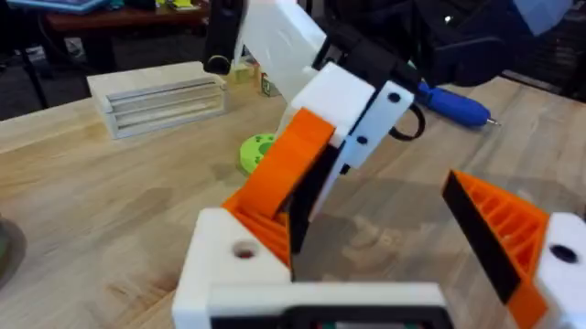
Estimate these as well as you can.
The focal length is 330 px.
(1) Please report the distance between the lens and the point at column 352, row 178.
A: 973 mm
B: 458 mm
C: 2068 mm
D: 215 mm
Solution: B
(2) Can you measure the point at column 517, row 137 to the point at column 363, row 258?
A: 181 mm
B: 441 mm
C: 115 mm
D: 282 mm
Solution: B
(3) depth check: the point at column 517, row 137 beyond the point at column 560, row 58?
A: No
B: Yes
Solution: A
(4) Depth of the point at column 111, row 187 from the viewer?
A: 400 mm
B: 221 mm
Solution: A
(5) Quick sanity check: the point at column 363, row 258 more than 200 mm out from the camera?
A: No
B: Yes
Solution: B
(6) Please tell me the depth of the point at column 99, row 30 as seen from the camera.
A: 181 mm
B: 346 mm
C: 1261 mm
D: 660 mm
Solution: C
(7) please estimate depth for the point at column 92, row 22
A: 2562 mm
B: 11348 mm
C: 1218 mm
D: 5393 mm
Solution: C
